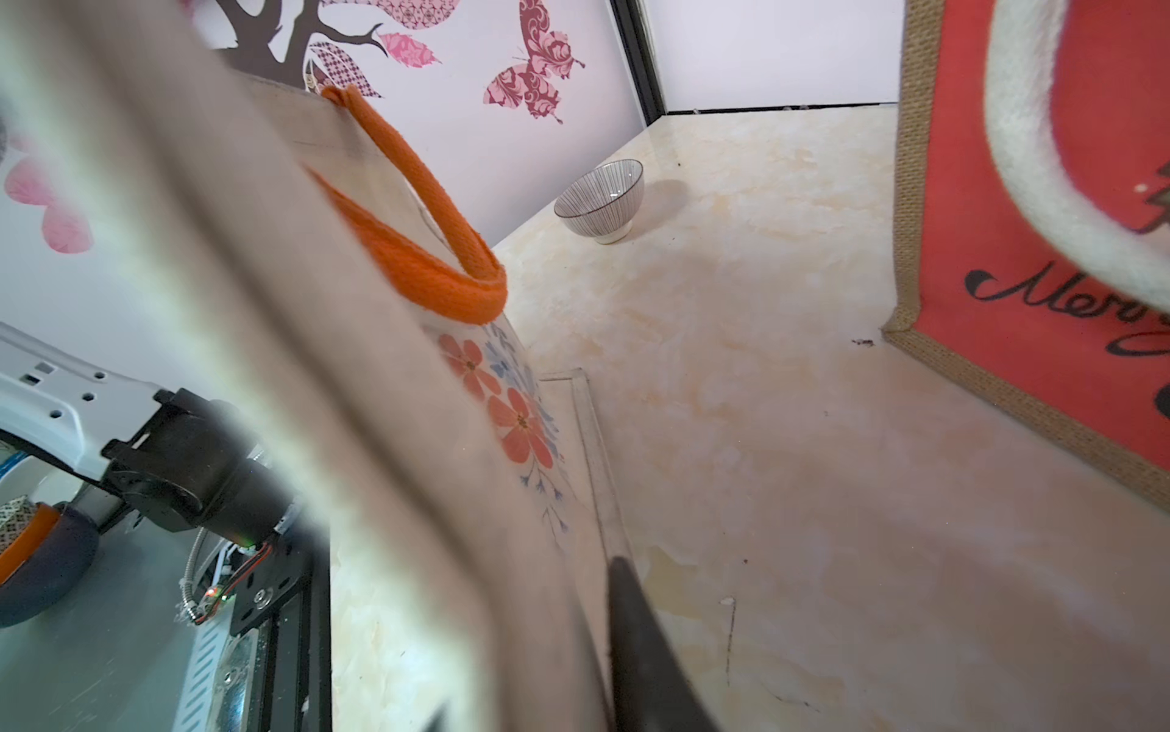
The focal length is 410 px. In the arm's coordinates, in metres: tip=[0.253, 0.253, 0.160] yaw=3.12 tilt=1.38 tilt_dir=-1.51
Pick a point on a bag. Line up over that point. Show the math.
Bag: at (1033, 115)
Where the gripper would land: below the picture
Gap right in the picture ≈ 0.163 m
Gap up in the picture ≈ 0.104 m
Picture right, in the arm's axes = (cos(yaw), sin(yaw)) = (cos(3.12), sin(3.12)) = (-1.000, 0.022)
Picture up, in the arm's axes = (-sin(yaw), cos(yaw)) = (-0.022, -1.000)
Move = gap right * picture right + gap up * picture up = 0.163 * (-1.000, 0.022) + 0.104 * (-0.022, -1.000) = (-0.165, -0.100) m
New position = tip + move = (0.253, 0.253) + (-0.165, -0.100) = (0.088, 0.153) m
Length of the move = sqrt((-0.165)^2 + (-0.100)^2) = 0.193 m
Lined up to begin with (within 0.02 m)? 0.193 >= 0.02, so no
